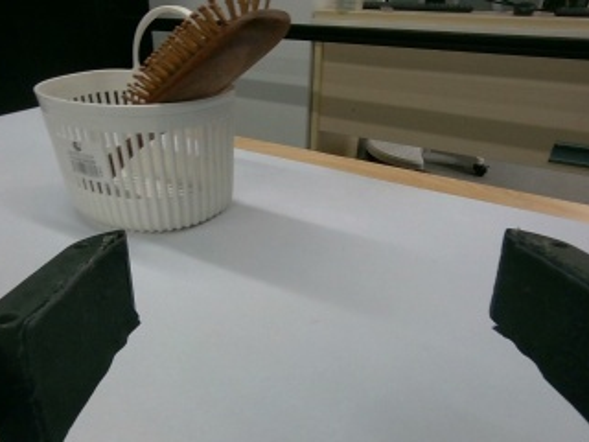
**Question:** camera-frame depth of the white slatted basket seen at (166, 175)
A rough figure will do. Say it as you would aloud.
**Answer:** Twenty-eight centimetres.

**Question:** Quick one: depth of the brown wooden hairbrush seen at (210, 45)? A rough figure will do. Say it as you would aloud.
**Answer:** Twenty-four centimetres.

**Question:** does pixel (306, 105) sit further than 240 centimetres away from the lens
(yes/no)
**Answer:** No.

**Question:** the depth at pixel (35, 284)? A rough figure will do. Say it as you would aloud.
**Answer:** Seven centimetres.

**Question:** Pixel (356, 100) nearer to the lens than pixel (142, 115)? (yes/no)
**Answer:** No.

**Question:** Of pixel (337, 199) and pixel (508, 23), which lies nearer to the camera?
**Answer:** Pixel (337, 199).

